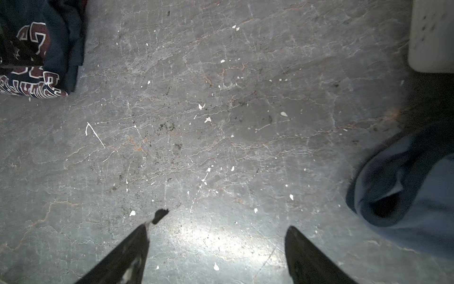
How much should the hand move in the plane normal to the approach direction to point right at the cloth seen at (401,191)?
190 mm to the right / 31 mm down.
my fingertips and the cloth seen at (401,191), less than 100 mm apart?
No.
